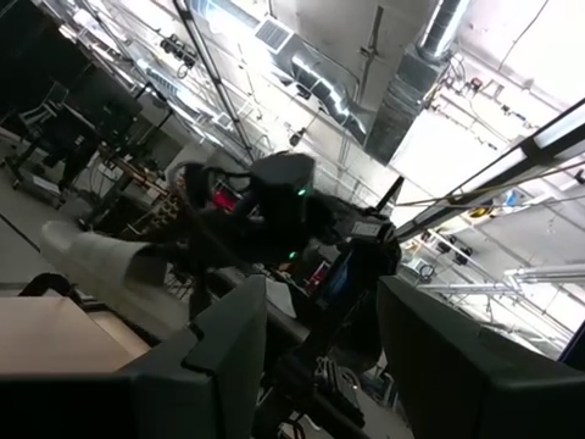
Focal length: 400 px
Is it the case that the spot at pixel (330, 416) is closer to the camera than the spot at pixel (244, 129)?
yes

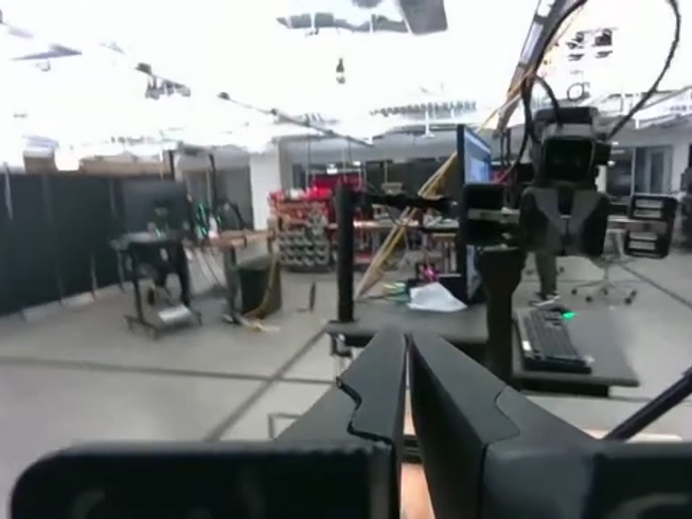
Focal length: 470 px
Is it the case that the spot at pixel (218, 118) is closer to the camera than the spot at pixel (492, 382)?
no

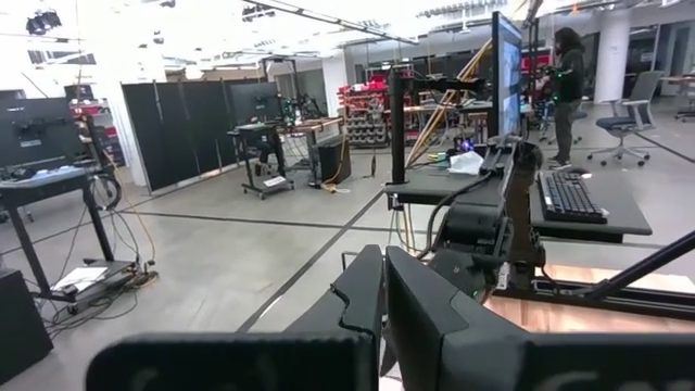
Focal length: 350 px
Is it the case that the spot at pixel (304, 288) is closer to the camera than the spot at pixel (217, 270)?
yes

